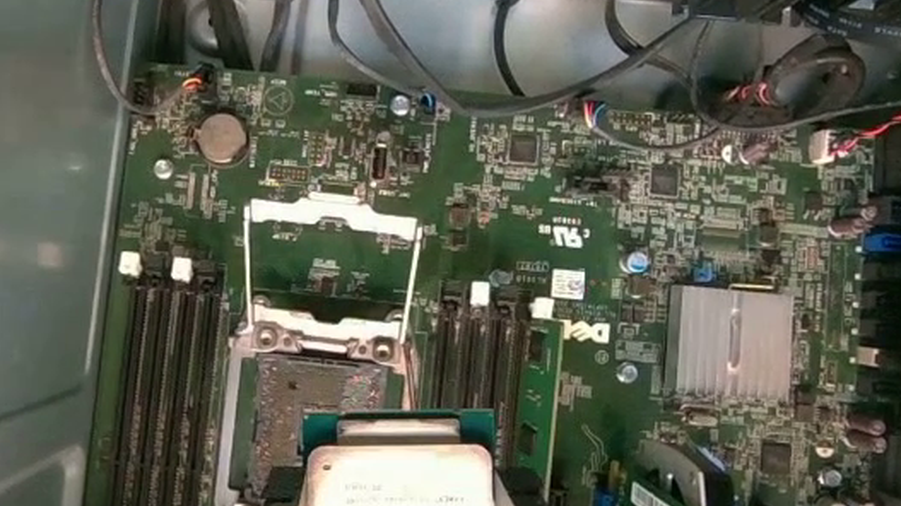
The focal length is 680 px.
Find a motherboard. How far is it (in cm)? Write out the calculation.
Location: (337, 245)
Edge pixels: (107, 309), (856, 375)
Apparent size = √((856 - 107)² + (375 - 309)²) = 752 px
True size ≈ 30.1 cm
Distance = focal length × true size / apparent size = 680 × 30.1 / 752 = 27.2 cm
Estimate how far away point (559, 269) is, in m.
0.27
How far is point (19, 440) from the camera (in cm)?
22.2
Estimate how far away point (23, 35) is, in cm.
20.1
